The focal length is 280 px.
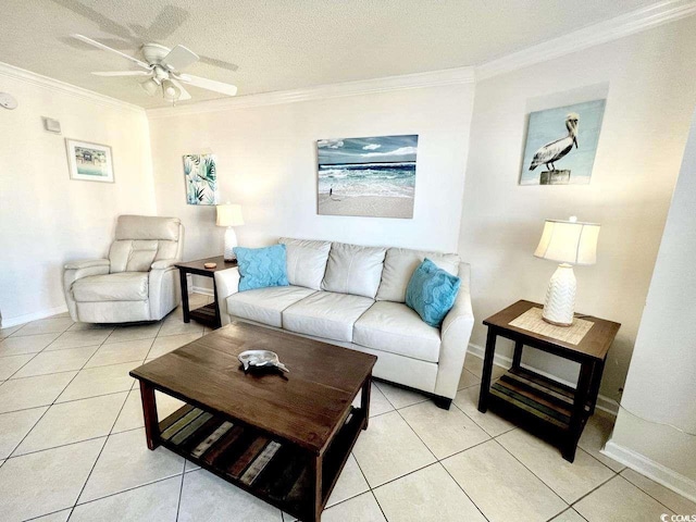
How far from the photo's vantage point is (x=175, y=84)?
6.61ft

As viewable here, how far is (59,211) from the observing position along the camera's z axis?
289 centimetres

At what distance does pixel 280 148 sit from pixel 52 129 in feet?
7.17

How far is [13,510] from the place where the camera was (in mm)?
1100

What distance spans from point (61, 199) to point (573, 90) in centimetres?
454

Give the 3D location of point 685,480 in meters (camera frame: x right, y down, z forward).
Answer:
(1.48, 0.96, 1.23)

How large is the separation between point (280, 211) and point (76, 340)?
6.96 feet

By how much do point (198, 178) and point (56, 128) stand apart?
1282 mm

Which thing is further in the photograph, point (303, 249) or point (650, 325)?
point (303, 249)

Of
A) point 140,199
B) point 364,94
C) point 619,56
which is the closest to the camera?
point 619,56

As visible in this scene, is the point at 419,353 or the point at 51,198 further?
the point at 51,198

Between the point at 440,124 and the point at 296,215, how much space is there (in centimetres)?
164

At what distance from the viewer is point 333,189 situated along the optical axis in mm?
2797

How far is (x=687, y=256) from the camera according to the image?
1.17m

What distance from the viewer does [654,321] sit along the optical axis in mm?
1269

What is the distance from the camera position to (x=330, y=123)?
2.74 m

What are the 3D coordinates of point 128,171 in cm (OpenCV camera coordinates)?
(-270, -111, 346)

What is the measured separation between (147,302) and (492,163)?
322 cm

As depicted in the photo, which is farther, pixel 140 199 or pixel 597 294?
pixel 140 199

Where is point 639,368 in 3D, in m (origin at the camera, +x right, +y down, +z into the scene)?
(1.37, 0.50, 1.32)

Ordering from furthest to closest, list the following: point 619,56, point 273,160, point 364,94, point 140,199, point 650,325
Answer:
point 140,199, point 273,160, point 364,94, point 619,56, point 650,325

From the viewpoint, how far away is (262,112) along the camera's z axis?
118 inches

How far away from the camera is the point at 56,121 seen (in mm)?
2771
